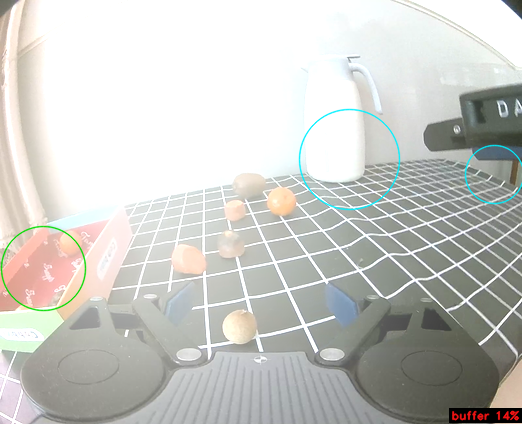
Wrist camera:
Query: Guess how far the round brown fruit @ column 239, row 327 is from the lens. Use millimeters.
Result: 165mm
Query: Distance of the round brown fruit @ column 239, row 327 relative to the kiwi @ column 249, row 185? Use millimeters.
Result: 296mm
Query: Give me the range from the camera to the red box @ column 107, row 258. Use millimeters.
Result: 241mm
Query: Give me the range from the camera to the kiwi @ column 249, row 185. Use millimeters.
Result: 424mm
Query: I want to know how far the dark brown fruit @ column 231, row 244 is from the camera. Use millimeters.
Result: 273mm
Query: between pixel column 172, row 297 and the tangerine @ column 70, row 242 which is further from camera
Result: the tangerine @ column 70, row 242
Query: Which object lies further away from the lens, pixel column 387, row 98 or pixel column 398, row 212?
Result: pixel column 387, row 98
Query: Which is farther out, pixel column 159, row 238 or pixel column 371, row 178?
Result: pixel column 371, row 178
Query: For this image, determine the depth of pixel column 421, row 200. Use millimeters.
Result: 369mm
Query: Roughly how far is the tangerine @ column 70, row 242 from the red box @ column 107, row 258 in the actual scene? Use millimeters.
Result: 131mm
